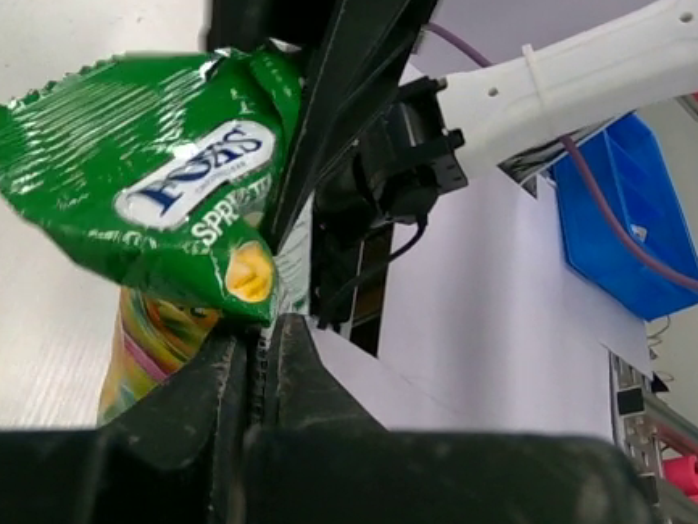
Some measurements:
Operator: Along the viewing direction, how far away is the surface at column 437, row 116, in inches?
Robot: ~18 in
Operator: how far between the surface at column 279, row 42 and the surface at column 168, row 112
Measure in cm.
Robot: ~5 cm
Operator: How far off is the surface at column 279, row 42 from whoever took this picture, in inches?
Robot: ~6 in
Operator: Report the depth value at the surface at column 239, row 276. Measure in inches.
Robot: ~5 in
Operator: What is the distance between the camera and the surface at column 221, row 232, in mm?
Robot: ~121 mm
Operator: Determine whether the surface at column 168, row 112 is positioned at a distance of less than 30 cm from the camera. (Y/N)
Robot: Y
